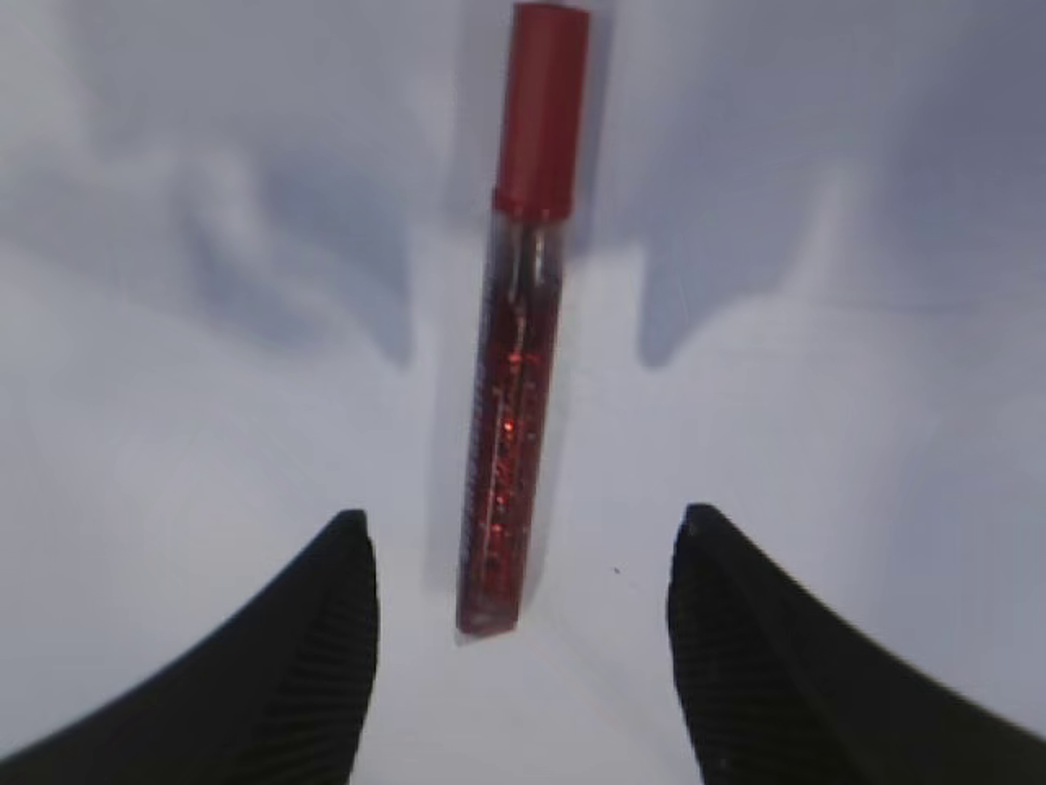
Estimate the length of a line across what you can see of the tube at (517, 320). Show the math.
Actual size ≈ 1.4 cm
Opposite edges: (481, 316), (557, 325)
Size in the image = √((557 - 481)² + (325 - 316)²) = 77 px
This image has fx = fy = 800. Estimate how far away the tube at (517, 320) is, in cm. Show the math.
Depth = focal length × actual size / size in the image = 800 × 1.4 / 77 = 14.5 cm
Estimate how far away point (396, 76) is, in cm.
13.9
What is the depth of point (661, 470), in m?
0.169
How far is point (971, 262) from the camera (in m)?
0.146
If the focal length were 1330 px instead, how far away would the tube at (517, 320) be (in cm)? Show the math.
Depth = focal length × actual size / size in the image = 1330 × 1.4 / 77 = 24.2 cm
